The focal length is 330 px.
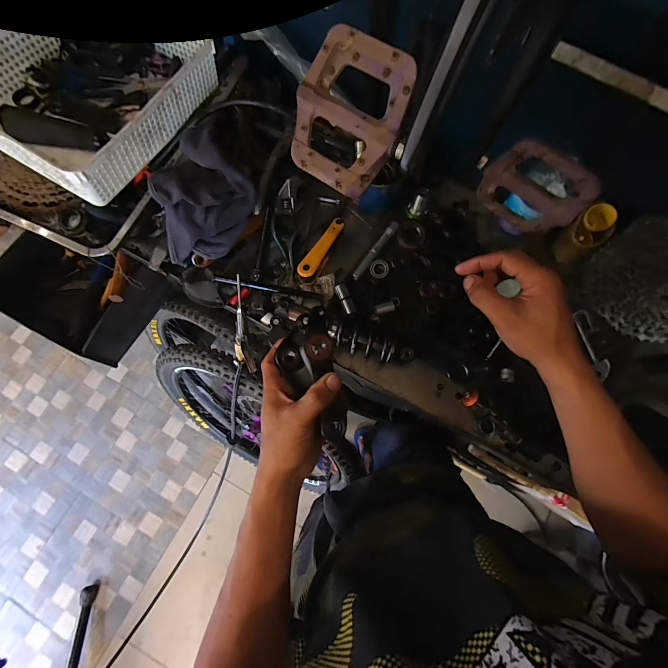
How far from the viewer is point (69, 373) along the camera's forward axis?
4.563 ft

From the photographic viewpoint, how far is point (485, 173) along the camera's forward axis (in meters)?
0.35

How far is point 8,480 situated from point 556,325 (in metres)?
1.83

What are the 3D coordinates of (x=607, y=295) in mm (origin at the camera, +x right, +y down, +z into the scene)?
(456, -64, 558)

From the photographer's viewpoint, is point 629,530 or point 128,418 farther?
point 128,418

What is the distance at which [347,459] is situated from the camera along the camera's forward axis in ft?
2.72

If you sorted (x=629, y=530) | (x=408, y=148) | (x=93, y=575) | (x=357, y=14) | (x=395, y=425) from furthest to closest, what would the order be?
1. (x=93, y=575)
2. (x=395, y=425)
3. (x=357, y=14)
4. (x=629, y=530)
5. (x=408, y=148)

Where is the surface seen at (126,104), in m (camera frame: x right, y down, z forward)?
(-0.341, -0.377, 0.550)

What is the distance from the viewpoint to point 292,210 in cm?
61.0

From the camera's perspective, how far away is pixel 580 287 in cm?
58.8

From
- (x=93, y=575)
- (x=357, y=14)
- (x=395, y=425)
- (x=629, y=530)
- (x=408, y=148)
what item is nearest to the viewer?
(x=408, y=148)

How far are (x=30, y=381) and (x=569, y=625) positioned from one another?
1.82 m

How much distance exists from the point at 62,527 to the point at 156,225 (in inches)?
51.59

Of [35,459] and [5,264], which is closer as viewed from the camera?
[5,264]

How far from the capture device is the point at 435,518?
0.35 m

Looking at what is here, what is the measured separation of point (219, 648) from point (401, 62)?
0.52 metres

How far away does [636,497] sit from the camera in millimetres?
303

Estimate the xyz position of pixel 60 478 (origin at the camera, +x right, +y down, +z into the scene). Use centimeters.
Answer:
(-103.7, 54.9, 127.0)

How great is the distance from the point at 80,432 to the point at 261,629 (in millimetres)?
1382

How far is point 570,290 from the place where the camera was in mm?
607

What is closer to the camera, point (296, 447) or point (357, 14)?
point (296, 447)

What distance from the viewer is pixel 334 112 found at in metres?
0.28

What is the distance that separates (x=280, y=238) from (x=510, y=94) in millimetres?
391
